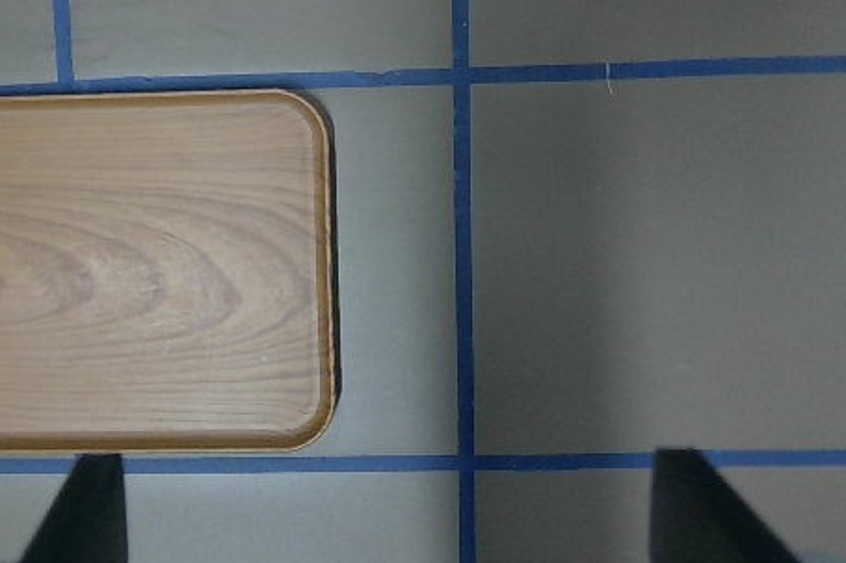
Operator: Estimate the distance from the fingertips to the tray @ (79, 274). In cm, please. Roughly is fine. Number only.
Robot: 41
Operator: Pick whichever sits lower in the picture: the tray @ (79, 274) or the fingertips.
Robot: the fingertips
